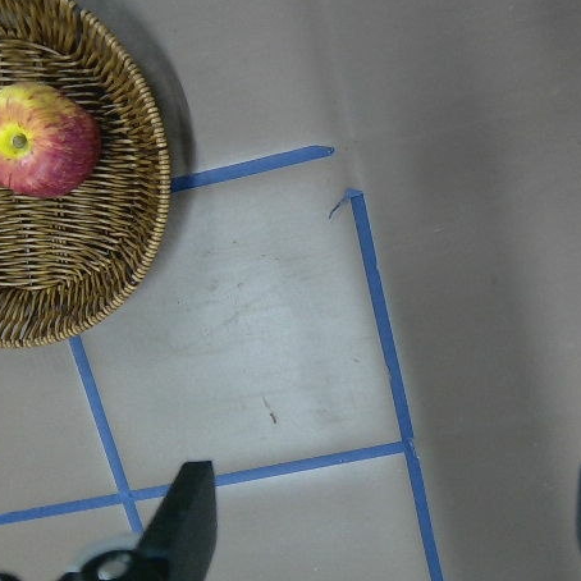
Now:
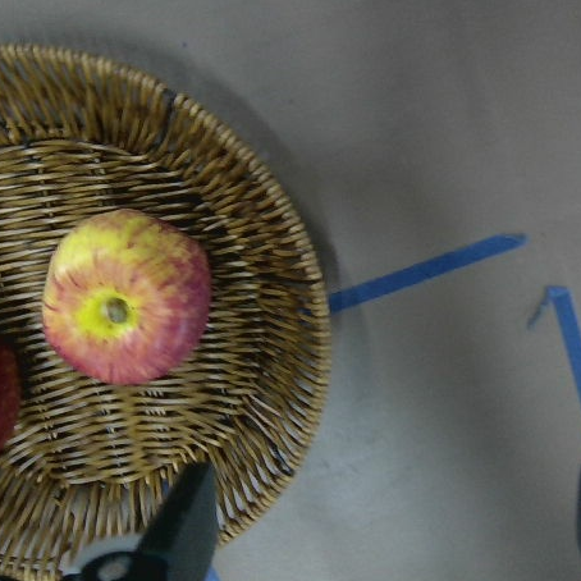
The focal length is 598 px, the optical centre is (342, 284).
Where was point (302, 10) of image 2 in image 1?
out of view
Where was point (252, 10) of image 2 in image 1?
out of view
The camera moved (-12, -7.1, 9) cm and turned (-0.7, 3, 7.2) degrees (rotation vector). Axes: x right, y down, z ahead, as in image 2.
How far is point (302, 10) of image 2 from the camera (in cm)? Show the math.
Match in image 1: out of view, so can't triangulate
Depth by eye ≈ 29.1 cm
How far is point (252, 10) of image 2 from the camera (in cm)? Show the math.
Match in image 1: out of view, so can't triangulate
Depth by eye ≈ 29.0 cm
